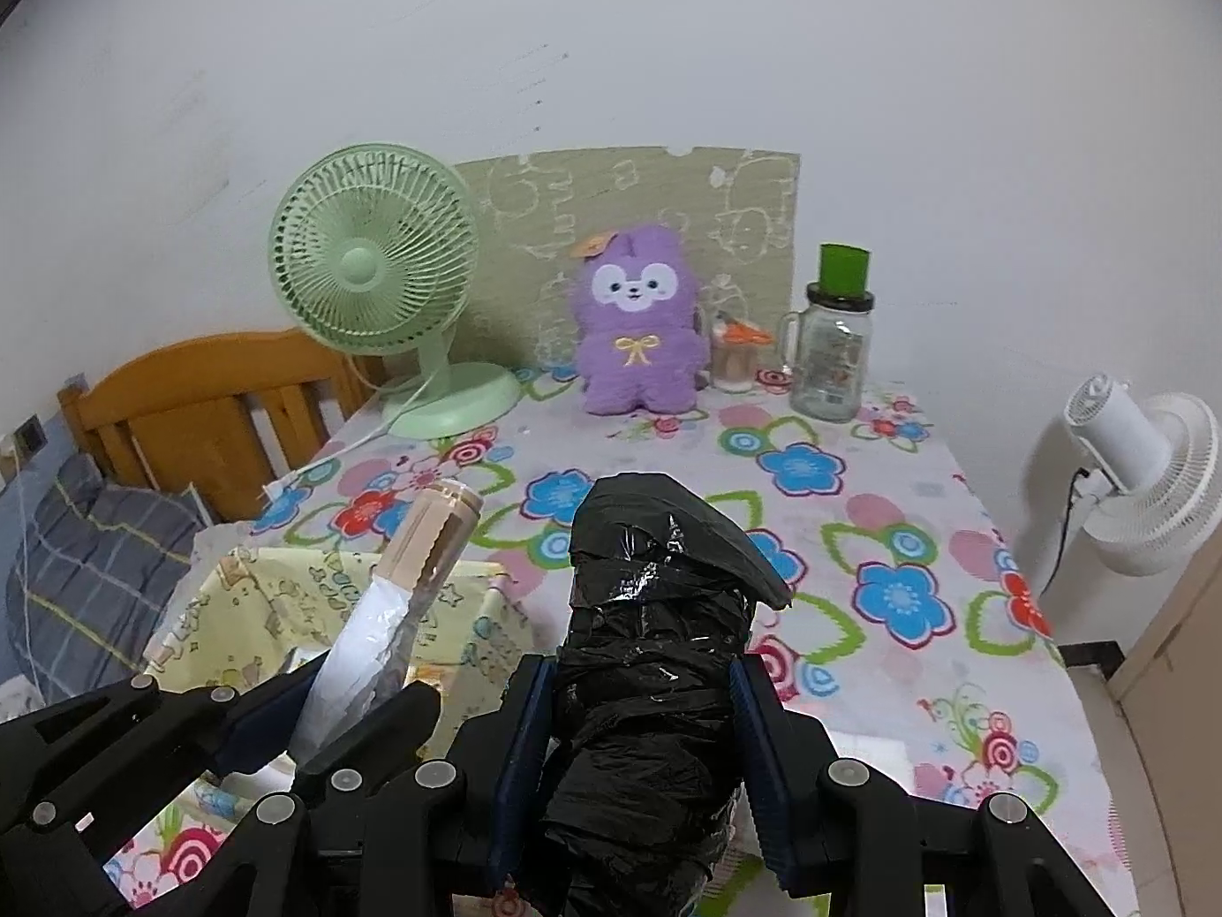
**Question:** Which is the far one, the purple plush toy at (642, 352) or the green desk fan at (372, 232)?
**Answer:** The purple plush toy is more distant.

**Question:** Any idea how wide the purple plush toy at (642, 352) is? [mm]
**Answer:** Just about 123 millimetres.

